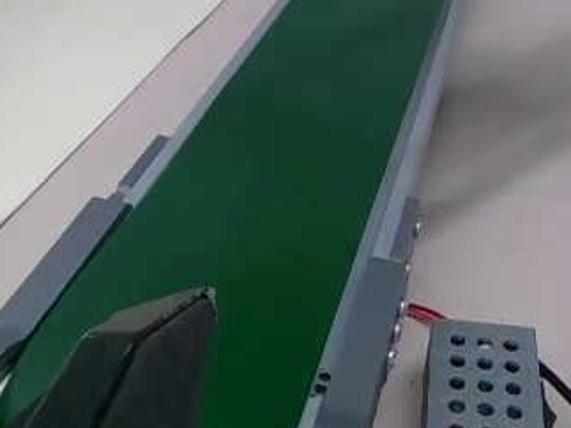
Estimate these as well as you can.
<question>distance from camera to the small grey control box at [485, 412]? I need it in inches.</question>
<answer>8.1 in</answer>
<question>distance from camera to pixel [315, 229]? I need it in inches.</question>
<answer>9.0 in</answer>
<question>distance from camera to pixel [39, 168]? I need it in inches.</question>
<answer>14.4 in</answer>
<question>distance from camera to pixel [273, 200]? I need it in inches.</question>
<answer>9.5 in</answer>
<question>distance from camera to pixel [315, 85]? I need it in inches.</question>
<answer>11.6 in</answer>
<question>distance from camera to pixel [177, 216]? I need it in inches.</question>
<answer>9.4 in</answer>
